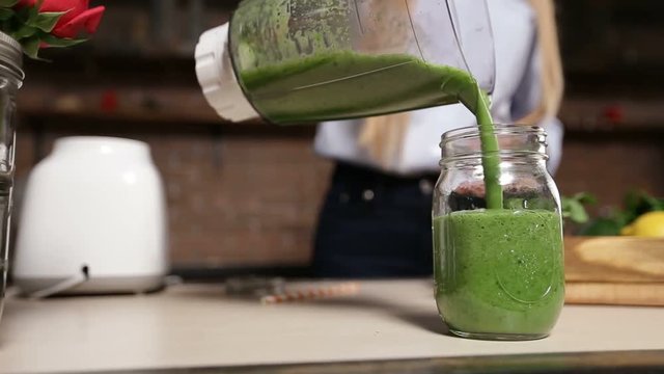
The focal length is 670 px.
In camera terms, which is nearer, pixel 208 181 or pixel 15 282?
pixel 15 282

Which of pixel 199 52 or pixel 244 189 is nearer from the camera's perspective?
pixel 199 52

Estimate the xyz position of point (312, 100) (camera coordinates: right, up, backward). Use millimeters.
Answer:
(-19, 85, -655)

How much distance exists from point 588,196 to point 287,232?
6.41ft

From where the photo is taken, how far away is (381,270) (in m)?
1.38

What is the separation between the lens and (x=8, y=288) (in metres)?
1.04

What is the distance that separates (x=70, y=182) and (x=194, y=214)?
1853 mm

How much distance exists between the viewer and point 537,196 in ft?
1.78

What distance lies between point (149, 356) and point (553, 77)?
1026mm

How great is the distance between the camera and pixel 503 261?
0.51m

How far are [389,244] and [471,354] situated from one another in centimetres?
93

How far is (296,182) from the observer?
2.77m

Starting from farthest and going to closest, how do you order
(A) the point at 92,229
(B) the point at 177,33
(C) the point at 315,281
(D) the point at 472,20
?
(B) the point at 177,33, (C) the point at 315,281, (A) the point at 92,229, (D) the point at 472,20

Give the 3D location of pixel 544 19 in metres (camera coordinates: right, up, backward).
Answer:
(0.41, 0.32, -1.28)

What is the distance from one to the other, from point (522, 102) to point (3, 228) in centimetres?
105

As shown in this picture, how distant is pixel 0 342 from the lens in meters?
0.51

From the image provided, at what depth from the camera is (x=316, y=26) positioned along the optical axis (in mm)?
600

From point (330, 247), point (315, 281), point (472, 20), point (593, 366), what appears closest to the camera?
point (593, 366)

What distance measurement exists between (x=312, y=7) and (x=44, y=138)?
2310mm

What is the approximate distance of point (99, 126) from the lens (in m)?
2.68

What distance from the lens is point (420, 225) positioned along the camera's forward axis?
1392mm

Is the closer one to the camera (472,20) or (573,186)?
(472,20)

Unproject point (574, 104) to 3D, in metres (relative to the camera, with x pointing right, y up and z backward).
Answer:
(1.07, 0.37, -2.96)
